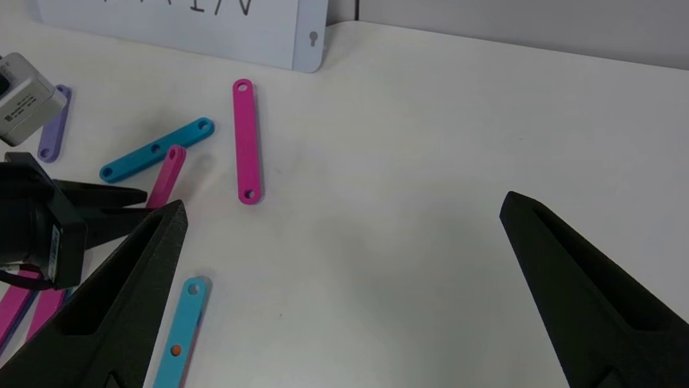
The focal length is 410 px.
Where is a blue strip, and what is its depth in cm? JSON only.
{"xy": [123, 168], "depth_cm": 38.7}
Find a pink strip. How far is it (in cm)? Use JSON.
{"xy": [249, 178], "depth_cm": 36.7}
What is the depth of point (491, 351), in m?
0.317
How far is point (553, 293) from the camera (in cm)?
10.1
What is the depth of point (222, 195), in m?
0.379
